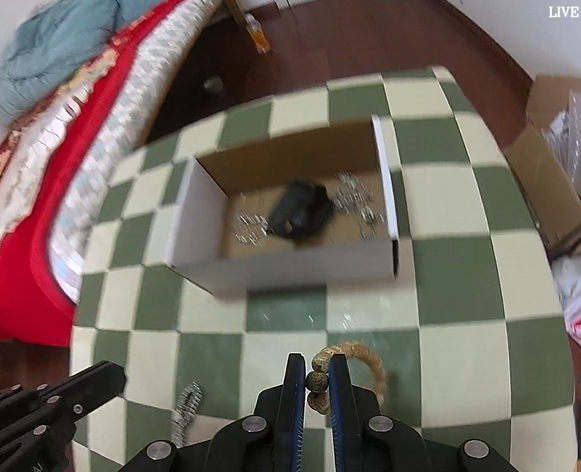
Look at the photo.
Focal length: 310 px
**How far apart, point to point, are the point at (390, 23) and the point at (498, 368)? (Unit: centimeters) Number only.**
166

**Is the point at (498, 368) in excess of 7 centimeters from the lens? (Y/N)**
Y

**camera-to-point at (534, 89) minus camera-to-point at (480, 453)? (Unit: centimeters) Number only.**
44

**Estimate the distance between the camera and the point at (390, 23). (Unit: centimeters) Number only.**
126

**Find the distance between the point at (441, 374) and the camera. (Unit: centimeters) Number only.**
20

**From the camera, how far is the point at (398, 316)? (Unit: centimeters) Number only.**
23

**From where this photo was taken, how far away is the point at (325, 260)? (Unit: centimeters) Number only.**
22

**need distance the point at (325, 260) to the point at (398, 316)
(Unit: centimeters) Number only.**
8

